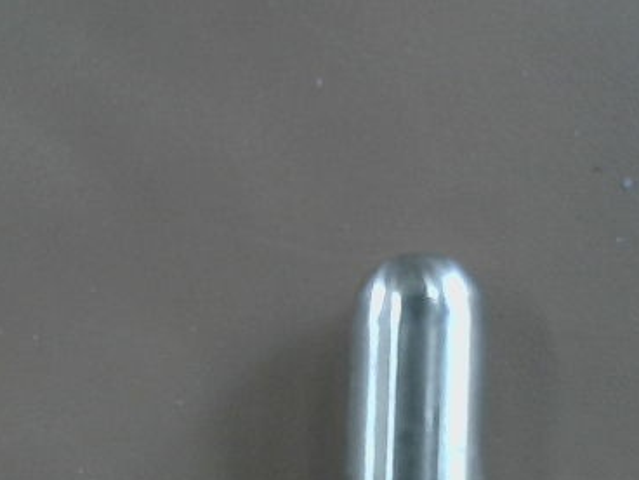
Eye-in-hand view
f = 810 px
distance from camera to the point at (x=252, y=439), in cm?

The point at (x=252, y=439) sits about 15.5 centimetres away.

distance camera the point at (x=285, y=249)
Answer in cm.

Around 15.8 centimetres.

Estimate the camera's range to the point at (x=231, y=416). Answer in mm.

That's 156 millimetres.

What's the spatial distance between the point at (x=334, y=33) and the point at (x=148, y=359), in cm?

About 7.3 centimetres, straight-line.

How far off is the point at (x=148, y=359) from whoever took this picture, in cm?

The depth is 15.8 centimetres.

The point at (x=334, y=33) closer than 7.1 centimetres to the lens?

nope

